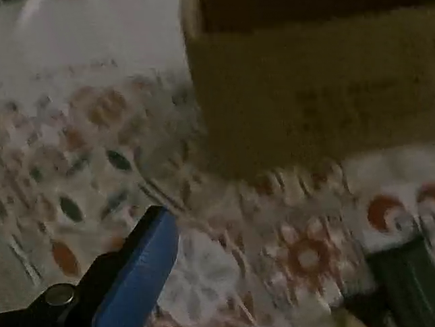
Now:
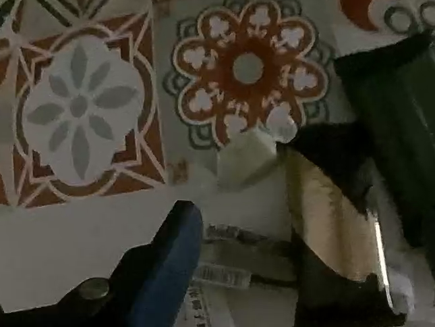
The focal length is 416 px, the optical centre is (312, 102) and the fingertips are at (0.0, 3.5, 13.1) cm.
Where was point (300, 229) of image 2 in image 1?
out of view
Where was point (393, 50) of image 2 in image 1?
[402, 246]
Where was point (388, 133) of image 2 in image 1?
[399, 295]
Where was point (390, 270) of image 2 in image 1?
out of view
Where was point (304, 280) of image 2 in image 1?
out of view
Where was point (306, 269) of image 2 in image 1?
out of view
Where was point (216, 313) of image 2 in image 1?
out of view
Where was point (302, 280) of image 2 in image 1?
out of view
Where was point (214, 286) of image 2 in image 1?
out of view
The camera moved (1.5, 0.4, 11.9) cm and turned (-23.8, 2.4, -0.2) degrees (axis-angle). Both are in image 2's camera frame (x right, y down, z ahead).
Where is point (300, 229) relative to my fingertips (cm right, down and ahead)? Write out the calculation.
In image 1: out of view, so can't triangulate
Depth by eye: about 14.9 cm
Right of the camera: about -0.4 cm
Down from the camera: about 4.7 cm
From the fingertips = (right, down, depth) - fingertips = (-0.4, 4.7, 14.9) - (0.0, 3.5, 13.1) = (-0.4, 1.2, 1.8) cm
Would the fingertips close on that exact spot? maybe
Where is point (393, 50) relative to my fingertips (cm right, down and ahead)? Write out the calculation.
In image 1: (402, 246)
Lens distortion: too large to triangulate
Depth by eye: about 18.8 cm
Right of the camera = (x - centre x) * depth / focal length = (393 - 312) * 18.8 / 416 = 3.7 cm
Down from the camera = (y - centre y) * depth / focal length = (50 - 102) * 18.8 / 416 = -2.4 cm
From the fingertips = (right, down, depth) - fingertips = (3.7, -2.4, 18.8) - (0.0, 3.5, 13.1) = (3.7, -5.9, 5.7) cm
Would the fingertips close on that exact spot? no
